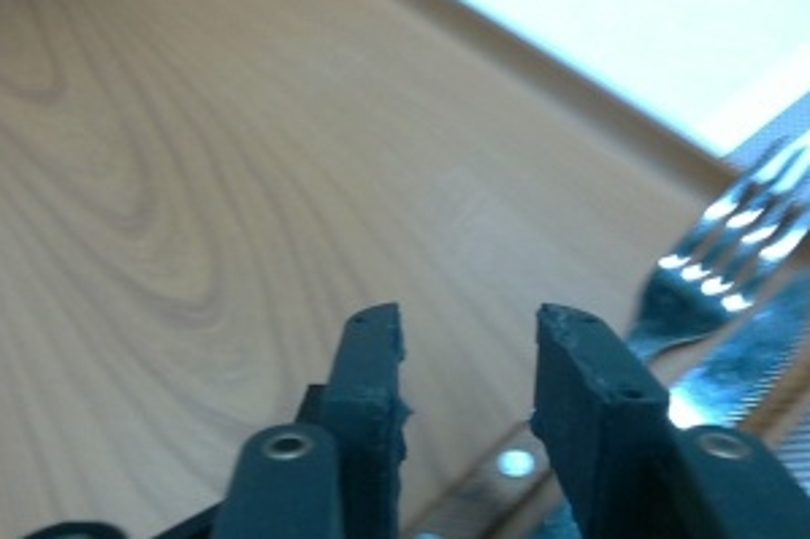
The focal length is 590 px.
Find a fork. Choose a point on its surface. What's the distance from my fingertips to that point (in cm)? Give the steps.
Where the fingertips would meet: pixel (465, 350), depth ≈ 11.2 cm
Fork: pixel (721, 264), depth ≈ 16.1 cm
Forward = object depth − fingertip depth = 16.1 − 11.2 = 4.9 cm
Right of the fingertips ≈ 7.4 cm
Down from the fingertips ≈ -2.1 cm
Distance = √(forward² + right² + down²) = √(4.9² + 7.4² + (-2.1)²) = 9.1 cm
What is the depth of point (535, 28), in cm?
23.4
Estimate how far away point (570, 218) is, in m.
0.18
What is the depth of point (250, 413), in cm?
15.8
